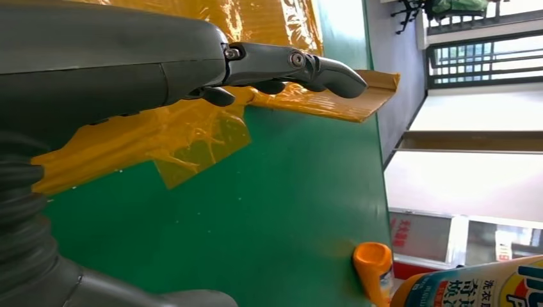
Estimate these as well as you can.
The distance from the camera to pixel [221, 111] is 311 mm.
